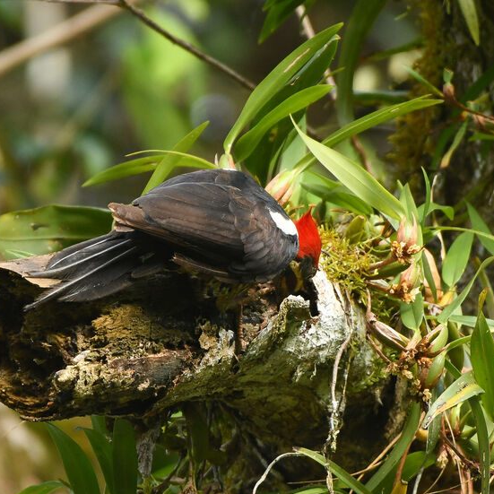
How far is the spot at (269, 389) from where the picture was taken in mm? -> The camera is 1064 mm from the spot at (269, 389).
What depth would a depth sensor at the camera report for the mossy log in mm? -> Roughly 943 mm.
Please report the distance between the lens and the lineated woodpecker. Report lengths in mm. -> I'd say 912 mm.
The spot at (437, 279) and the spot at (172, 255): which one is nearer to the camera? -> The spot at (172, 255) is the nearer one.
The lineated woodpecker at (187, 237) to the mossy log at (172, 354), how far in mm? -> They're about 114 mm apart.
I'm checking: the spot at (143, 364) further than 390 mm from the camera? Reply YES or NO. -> YES.
